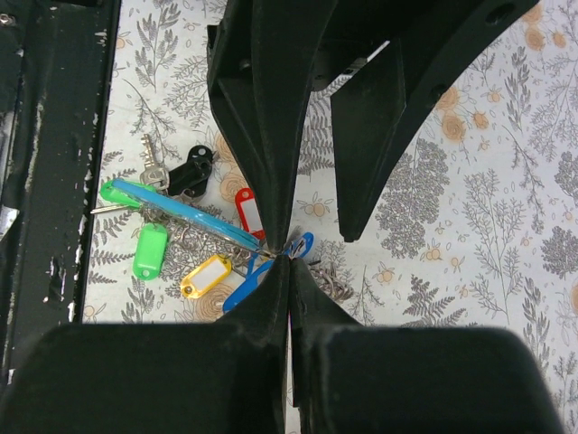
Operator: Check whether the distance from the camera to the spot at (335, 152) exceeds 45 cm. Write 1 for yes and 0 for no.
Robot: 0
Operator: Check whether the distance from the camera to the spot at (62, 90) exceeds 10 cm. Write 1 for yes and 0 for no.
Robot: 1
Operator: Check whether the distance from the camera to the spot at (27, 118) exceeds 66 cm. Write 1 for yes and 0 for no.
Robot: 0
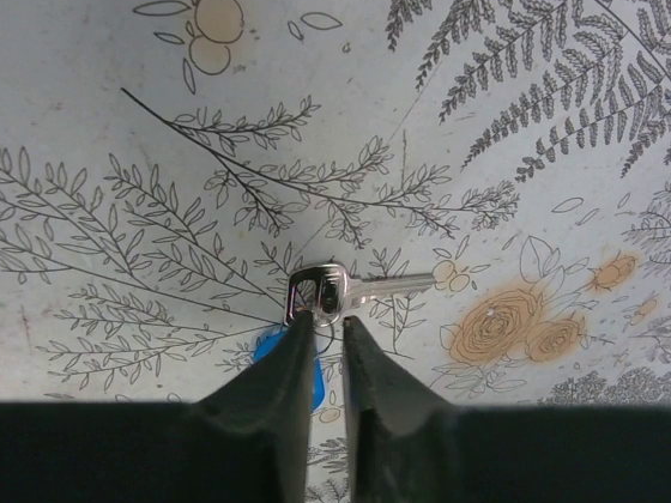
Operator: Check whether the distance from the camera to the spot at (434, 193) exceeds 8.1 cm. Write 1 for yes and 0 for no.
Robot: 1
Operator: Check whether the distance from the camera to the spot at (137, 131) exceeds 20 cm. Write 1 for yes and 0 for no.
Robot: 0
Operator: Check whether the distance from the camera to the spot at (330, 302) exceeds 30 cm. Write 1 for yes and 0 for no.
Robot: 0
